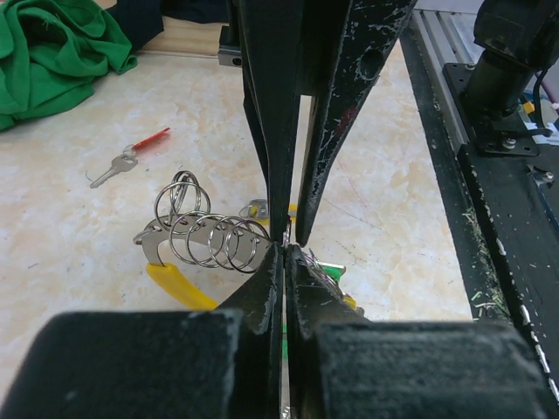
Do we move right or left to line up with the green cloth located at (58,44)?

Going by the photo, left.

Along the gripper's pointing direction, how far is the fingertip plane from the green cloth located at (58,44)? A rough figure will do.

32 centimeters in the pointing direction.

